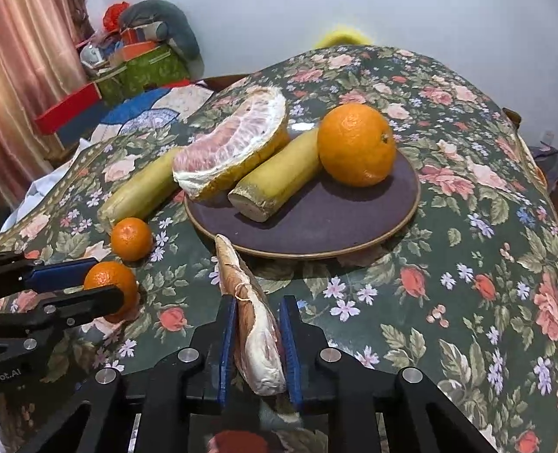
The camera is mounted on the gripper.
farther item, the pale pink peeled pomelo wedge at pixel (x=252, y=320) vs the nearby dark purple ceramic plate at pixel (x=393, y=229):
the nearby dark purple ceramic plate
closer to camera (the point at (x=226, y=163) vs the point at (x=197, y=404)):
the point at (x=197, y=404)
the point at (x=191, y=207) depth (from camera):
200 millimeters
more distant: the point at (x=151, y=348) or the point at (x=278, y=241):
the point at (x=278, y=241)
spatial distance the nearby dark purple ceramic plate at pixel (x=393, y=229) to the point at (x=134, y=283):
167 millimeters
depth at the point at (x=134, y=283):
152 millimeters
the point at (x=387, y=244) observed depth:
170 millimeters
distance the point at (x=278, y=241) to the point at (x=191, y=207):
75 millimeters
